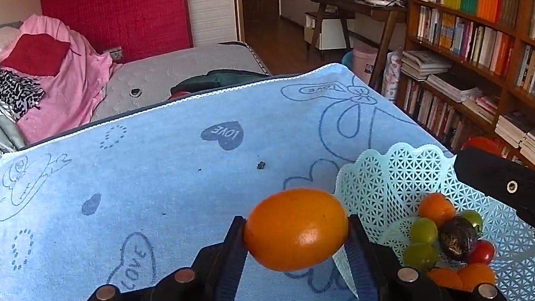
> So the gripper opens to 0.8 inches. Is the orange fruit @ (297, 229) narrow enough for it? Return a boolean.
False
> From where the camera sits, is the orange fruit @ (297, 229) farther or closer than the pale green lattice basket @ (389, 179)?
Closer.
> Moving the blue towel @ (142, 192) horizontally to reach the pale green lattice basket @ (389, 179): right or left?
Right.
> Does the pale green lattice basket @ (389, 179) appear to the left or to the right of the orange fruit @ (297, 229) in the frame?
Right.
> In this wrist-camera image, is the blue towel @ (142, 192) farther from the camera than the orange fruit @ (297, 229) or closer to it?
Farther.
